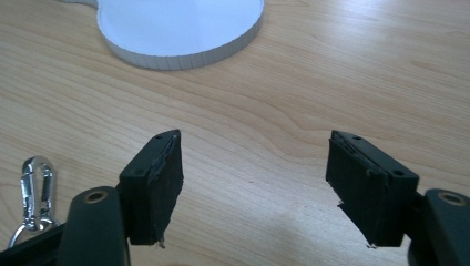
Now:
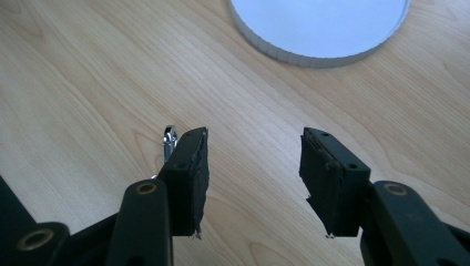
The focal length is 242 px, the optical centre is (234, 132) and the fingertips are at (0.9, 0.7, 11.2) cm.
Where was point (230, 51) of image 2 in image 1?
[110, 76]
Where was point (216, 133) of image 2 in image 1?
[104, 154]
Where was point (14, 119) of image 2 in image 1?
out of view
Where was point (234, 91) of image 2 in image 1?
[119, 108]
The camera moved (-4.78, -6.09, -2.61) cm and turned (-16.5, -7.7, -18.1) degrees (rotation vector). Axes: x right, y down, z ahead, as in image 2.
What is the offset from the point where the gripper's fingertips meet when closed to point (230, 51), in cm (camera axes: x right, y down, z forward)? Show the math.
Same point in image 1: (110, 76)
Lens distortion: small
Without the rotation = (110, 76) rotated by (16.5, 7.7, 18.1) degrees = (171, -34)
Shift in y = -34 - 51 = -85 px
Pixels from centre = -34 - 132 = -166 px
Depth = (focal length × move down - pixels from centre × move ahead) / shift = (242 × (-6.09) - (-166) × (-2.61)) / (-85) = (-1473.78 - 433.26) / (-85) = -1907.04 / (-85) = 22.4 cm
Right of the camera = (x - centre x) × depth / focal length = (230 - 234) × 22.4 / 242 = -0.4 cm
Down from the camera = (y - centre y) × depth / focal length = (51 - 132) × 22.4 / 242 = -7.5 cm
Offset = (right, down, depth) - fingertips = (-0.4, -7.5, 22.4) - (0.9, 0.7, 11.2) = (-1.3, -8.2, 11.2) cm
Between the fingers? no
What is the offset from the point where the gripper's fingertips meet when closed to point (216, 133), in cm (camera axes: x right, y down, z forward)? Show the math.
Same point in image 1: (104, 154)
Lens distortion: small
Without the rotation = (104, 154) rotated by (16.5, 7.7, 18.1) degrees = (149, 49)
Shift in y = 49 - 133 = -84 px
Pixels from centre = 49 - 132 = -83 px
Depth = (focal length × move down - pixels from centre × move ahead) / shift = (242 × (-6.09) - (-83) × (-2.61)) / (-84) = (-1473.78 - 216.63) / (-84) = -1690.41 / (-84) = 20.1 cm
Right of the camera = (x - centre x) × depth / focal length = (216 - 234) × 20.1 / 242 = -1.5 cm
Down from the camera = (y - centre y) × depth / focal length = (133 - 132) × 20.1 / 242 = 0.1 cm
Offset = (right, down, depth) - fingertips = (-1.5, 0.1, 20.1) - (0.9, 0.7, 11.2) = (-2.4, -0.6, 8.9) cm
Between the fingers? no
